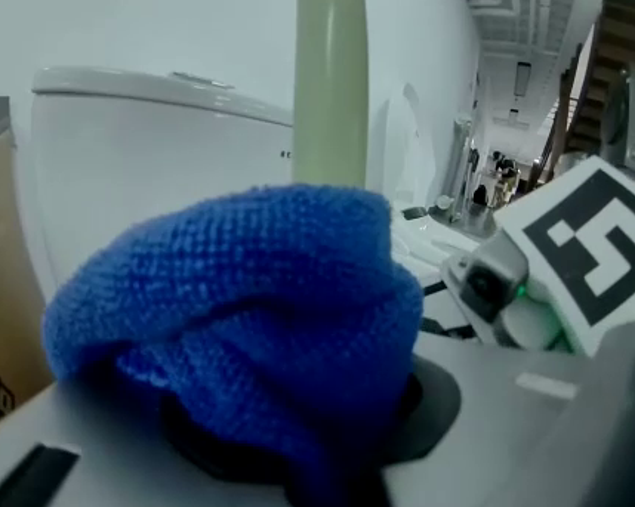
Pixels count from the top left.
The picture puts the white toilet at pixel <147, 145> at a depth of 6.6 in.
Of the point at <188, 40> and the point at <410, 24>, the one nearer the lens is the point at <188, 40>.
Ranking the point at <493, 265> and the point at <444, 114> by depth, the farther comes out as the point at <444, 114>.
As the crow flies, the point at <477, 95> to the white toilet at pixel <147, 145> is 144.6 in.
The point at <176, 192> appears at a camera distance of 8.5 in.
